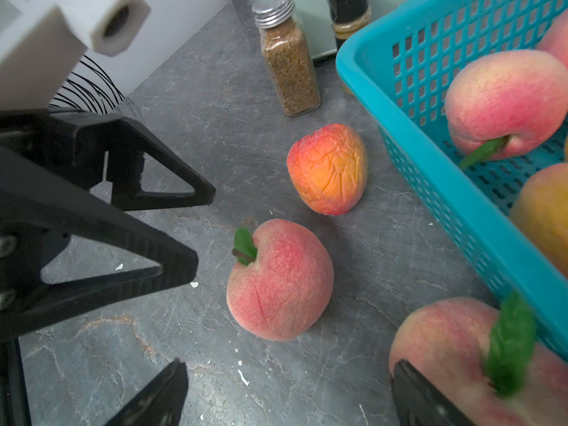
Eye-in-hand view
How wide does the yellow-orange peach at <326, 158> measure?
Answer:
63 mm.
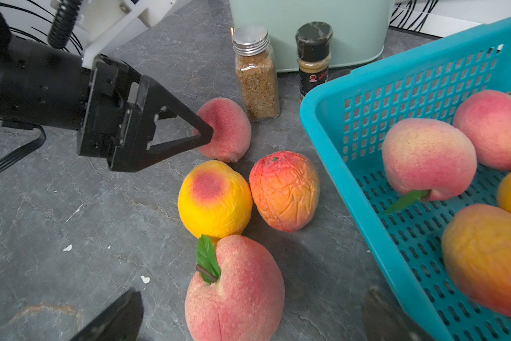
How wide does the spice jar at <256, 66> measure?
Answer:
48 mm.
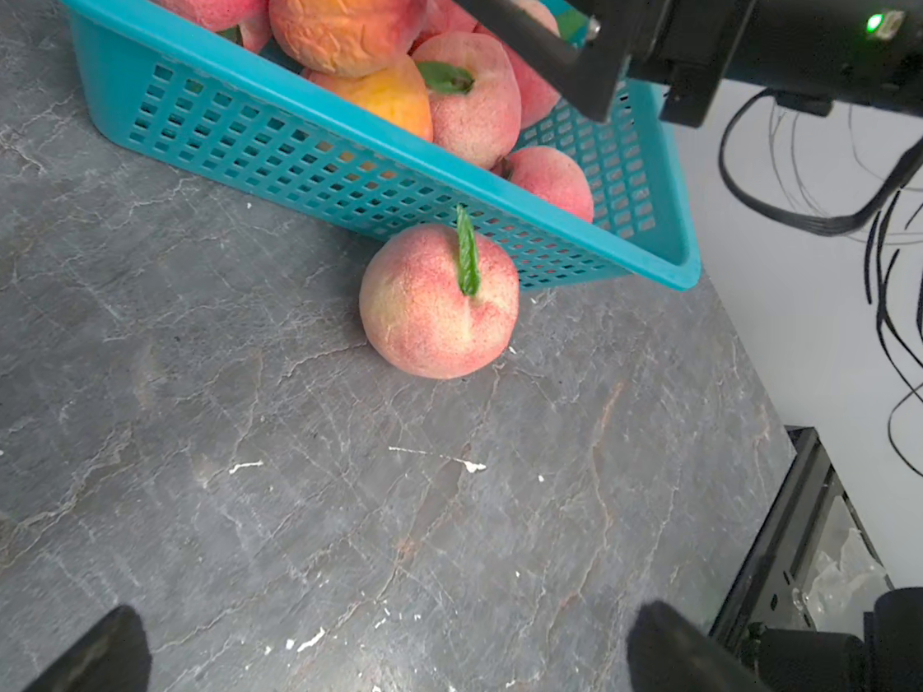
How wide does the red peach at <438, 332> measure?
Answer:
76 mm.
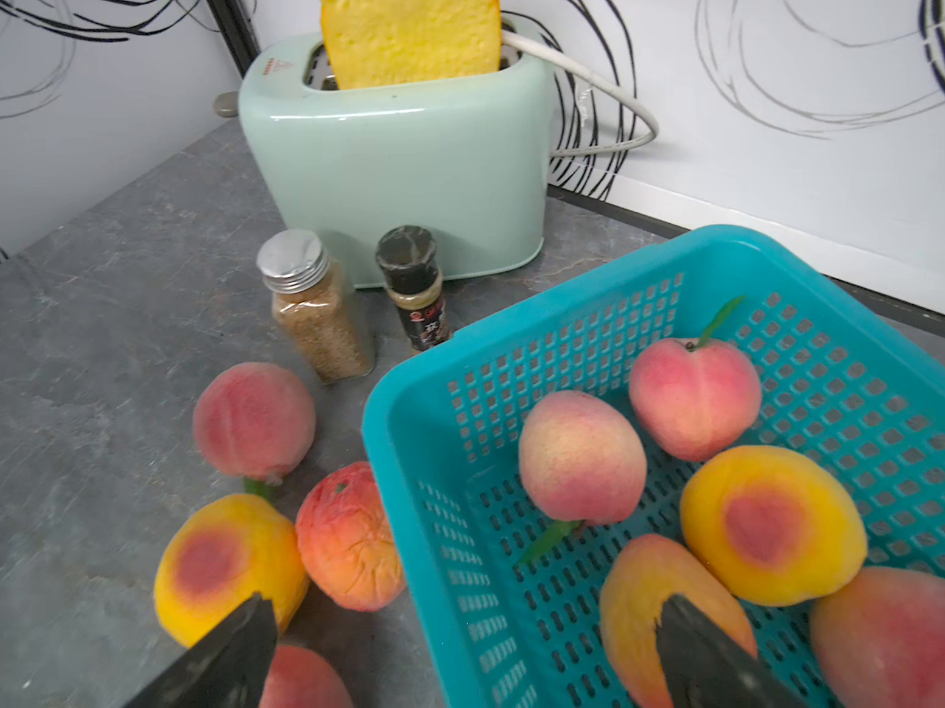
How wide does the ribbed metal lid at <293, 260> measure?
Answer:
40 mm.
